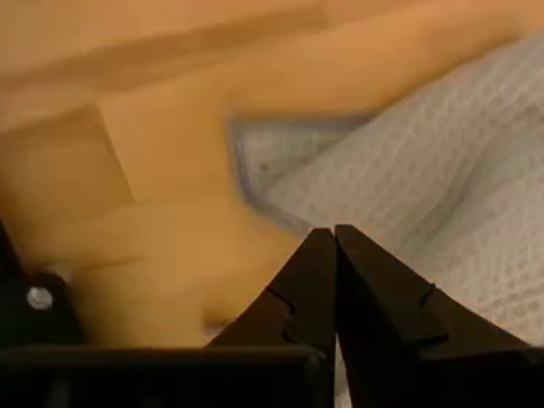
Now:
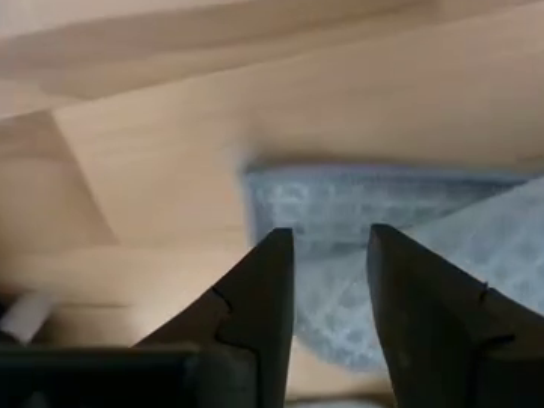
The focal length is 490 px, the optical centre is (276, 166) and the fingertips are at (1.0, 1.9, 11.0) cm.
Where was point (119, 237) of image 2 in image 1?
[137, 197]
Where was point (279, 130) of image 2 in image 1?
[246, 98]
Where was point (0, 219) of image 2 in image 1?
[44, 194]
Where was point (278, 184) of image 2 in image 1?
[250, 135]
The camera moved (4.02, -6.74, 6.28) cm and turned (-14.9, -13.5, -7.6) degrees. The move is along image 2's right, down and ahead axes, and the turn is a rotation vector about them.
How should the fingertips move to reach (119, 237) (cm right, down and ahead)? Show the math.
In image 1: (137, 197)
Lens distortion: small
With the camera's turn undone = (137, 197) rotated by (14.9, 13.5, 7.6) degrees = (260, 58)
Shift in y = 58 - 237 = -179 px
Pixels from centre = 58 - 166 = -108 px
Depth = (focal length · move down - pixels from centre · move ahead) / shift = (490 · (-6.74) - (-108) · 6.28) / (-179) = (-3302.6 - (-678.24)) / (-179) = -2624.36 / (-179) = 14.7 cm
Right of the camera = (x - centre x) · depth / focal length = (119 - 276) · 14.7 / 490 = -4.7 cm
Down from the camera = (y - centre y) · depth / focal length = (237 - 166) · 14.7 / 490 = 2.1 cm
From the fingertips = (right, down, depth) - fingertips = (-4.7, 2.1, 14.7) - (1.0, 1.9, 11.0) = (-5.7, 0.2, 3.7) cm
Would closing now pinch that exact spot? no
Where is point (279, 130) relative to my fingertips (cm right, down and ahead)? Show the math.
In image 1: (246, 98)
Lens distortion: small
With the camera's turn undone = (246, 98) rotated by (14.9, 13.5, 7.6) degrees = (384, -38)
Shift in y = -38 - 130 = -168 px
Pixels from centre = -38 - 166 = -204 px
Depth = (focal length · move down - pixels from centre · move ahead) / shift = (490 · (-6.74) - (-204) · 6.28) / (-168) = (-3302.6 - (-1281.12)) / (-168) = -2021.48 / (-168) = 12.0 cm
Right of the camera = (x - centre x) · depth / focal length = (279 - 276) · 12.0 / 490 = 0.1 cm
Down from the camera = (y - centre y) · depth / focal length = (130 - 166) · 12.0 / 490 = -0.9 cm
From the fingertips = (right, down, depth) - fingertips = (0.1, -0.9, 12.0) - (1.0, 1.9, 11.0) = (-0.9, -2.8, 1.0) cm
Would closing now pinch that exact spot? no
